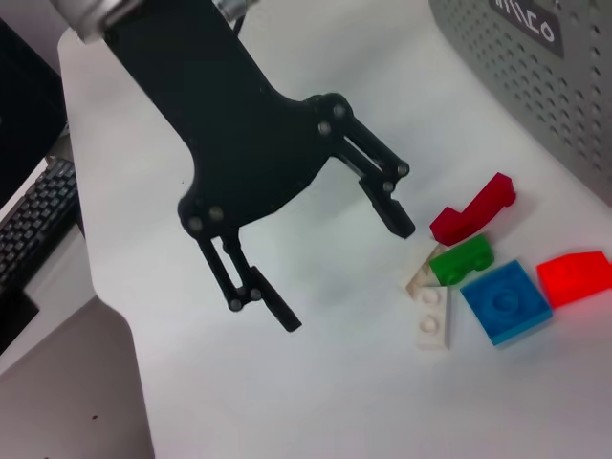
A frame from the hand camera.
Q1. how far apart the keyboard at (33, 225) and the point at (346, 319)
(in inches)
A1. approx. 25.6 inches

Q2. The point at (346, 319) — depth? (in inches)
A2. approx. 12.9 inches

Q3. What distance is there between the point at (333, 164) and the point at (409, 421)? (in inches)
A3. approx. 7.0 inches

Q4. How far back from the lens is the point at (431, 185)? (in inches)
A4. approx. 13.8 inches

